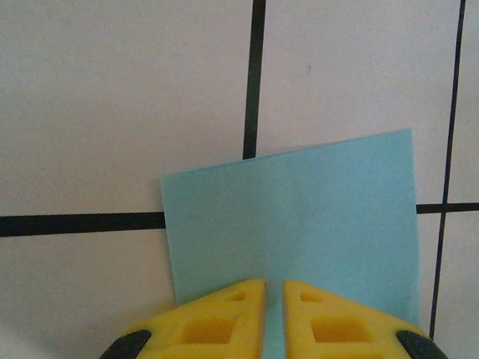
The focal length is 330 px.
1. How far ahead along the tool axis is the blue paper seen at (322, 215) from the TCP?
The blue paper seen at (322, 215) is 0.8 in ahead.
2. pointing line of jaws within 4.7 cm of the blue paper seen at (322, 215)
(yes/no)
yes
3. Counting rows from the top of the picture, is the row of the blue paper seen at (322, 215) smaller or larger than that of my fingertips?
The row number is smaller for the blue paper seen at (322, 215).
